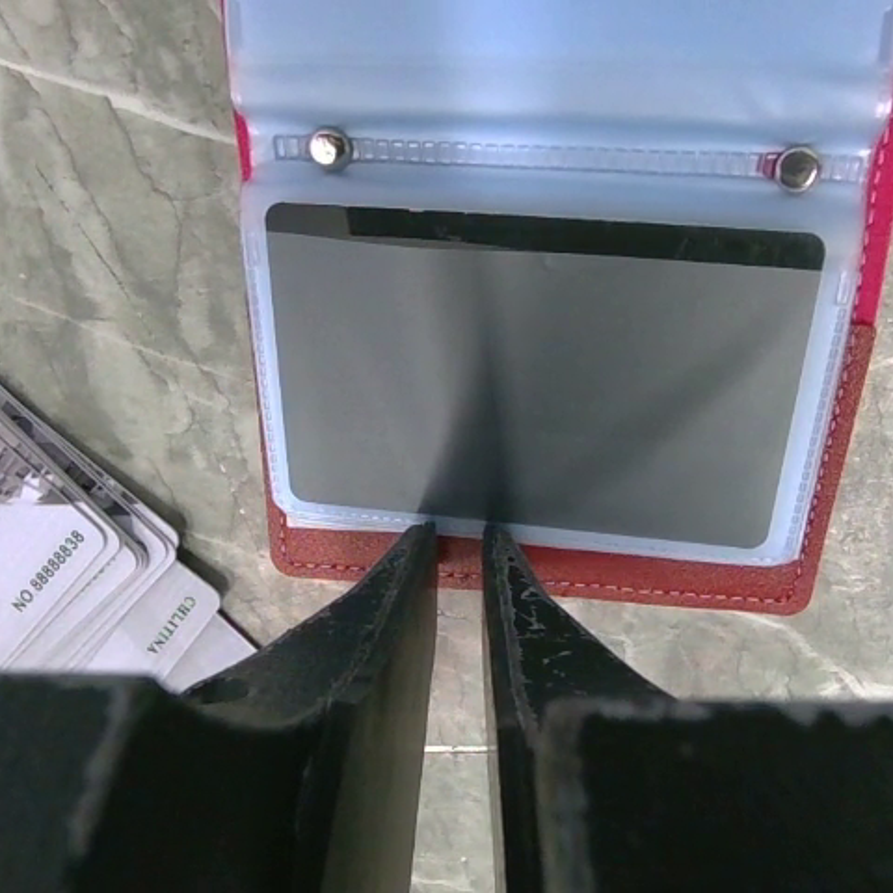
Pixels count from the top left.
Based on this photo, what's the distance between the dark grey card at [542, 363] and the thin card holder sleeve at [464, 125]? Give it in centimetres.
Roughly 3.8 cm
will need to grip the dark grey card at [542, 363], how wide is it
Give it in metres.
Roughly 0.052 m
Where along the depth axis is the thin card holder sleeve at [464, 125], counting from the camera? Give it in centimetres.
Roughly 12.0 cm
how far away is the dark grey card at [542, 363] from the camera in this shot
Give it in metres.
Roughly 0.129 m
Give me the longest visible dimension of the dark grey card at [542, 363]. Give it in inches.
Roughly 3.3 in
